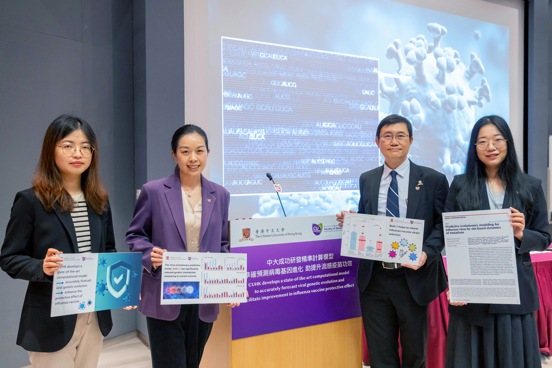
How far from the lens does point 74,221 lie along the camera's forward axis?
1384 millimetres

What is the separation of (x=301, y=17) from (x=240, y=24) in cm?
69

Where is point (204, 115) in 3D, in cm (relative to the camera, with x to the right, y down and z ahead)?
(-65, -62, 323)

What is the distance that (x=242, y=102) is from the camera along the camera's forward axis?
3380 mm

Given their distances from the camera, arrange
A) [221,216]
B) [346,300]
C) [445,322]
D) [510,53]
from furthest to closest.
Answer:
[510,53], [445,322], [346,300], [221,216]

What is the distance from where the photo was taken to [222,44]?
3.29 meters

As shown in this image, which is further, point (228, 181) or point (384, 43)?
point (384, 43)

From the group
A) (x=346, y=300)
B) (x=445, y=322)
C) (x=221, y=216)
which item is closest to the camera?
(x=221, y=216)

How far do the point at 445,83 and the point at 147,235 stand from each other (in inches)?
170

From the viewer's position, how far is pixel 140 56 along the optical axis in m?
3.16

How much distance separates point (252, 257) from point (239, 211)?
157cm

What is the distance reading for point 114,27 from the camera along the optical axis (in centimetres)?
330

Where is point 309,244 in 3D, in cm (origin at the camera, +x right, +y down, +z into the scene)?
(19, 35, 202)

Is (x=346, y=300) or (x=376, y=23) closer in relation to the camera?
(x=346, y=300)

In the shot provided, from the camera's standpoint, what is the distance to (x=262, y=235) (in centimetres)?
190

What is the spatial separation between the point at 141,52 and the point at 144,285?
233 cm

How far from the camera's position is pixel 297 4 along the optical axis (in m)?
3.61

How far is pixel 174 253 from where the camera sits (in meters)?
1.44

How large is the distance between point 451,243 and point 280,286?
0.88 meters

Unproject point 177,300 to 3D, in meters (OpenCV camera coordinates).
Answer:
(-0.40, 0.47, 1.43)

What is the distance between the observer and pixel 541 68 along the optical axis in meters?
5.14

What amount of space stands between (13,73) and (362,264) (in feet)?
9.91
